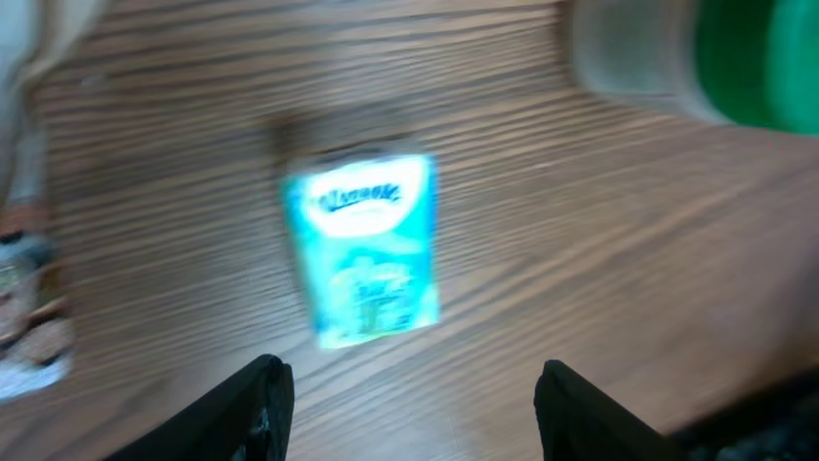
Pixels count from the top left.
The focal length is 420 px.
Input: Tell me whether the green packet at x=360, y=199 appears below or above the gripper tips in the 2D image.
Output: above
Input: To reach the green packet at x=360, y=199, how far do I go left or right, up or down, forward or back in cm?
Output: 1.6 left, 2.0 up and 6.0 forward
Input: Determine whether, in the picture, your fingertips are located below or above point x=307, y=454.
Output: above
